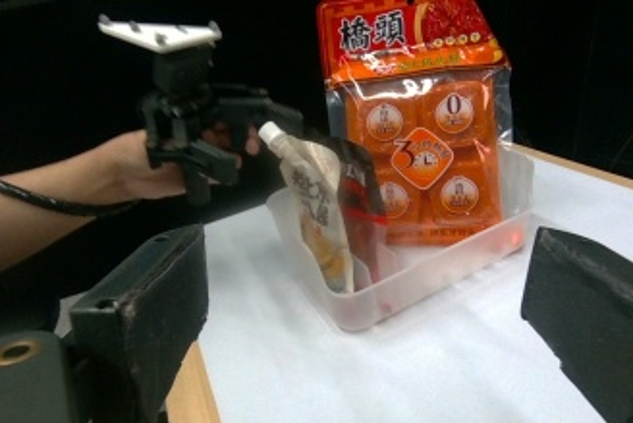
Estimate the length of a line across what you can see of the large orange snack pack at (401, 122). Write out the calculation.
Physical size ~ 17.9 cm
Edge pixels: (330, 122), (510, 122)
Size in pixels = 510 - 330 = 180 px
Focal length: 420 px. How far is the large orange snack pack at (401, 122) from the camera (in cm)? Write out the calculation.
Distance = focal length * physical size / size in pixels = 420 * 17.9 / 180 = 41.8 cm
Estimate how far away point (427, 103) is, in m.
0.414
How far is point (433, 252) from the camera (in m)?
0.441
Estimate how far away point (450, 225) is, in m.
0.428
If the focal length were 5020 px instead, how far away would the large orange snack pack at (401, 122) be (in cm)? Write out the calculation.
Distance = focal length * physical size / size in pixels = 5020 * 17.9 / 180 = 499.2 cm
